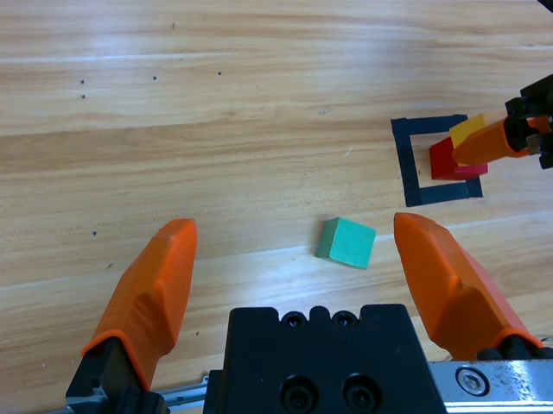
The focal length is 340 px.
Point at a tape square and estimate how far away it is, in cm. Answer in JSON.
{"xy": [405, 165], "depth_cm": 38.7}
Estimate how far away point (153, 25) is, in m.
0.36
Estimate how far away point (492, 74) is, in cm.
42.5
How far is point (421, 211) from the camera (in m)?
0.38
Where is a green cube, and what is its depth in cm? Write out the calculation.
Location: (346, 243)
Edge pixels: (338, 262), (350, 220)
Apparent span = sqrt((350 - 338)**2 + (262 - 220)**2) = 44 px
True span ~ 4.2 cm
Distance = focal length * true span / apparent span = 340 * 4.2 / 44 = 32.5 cm
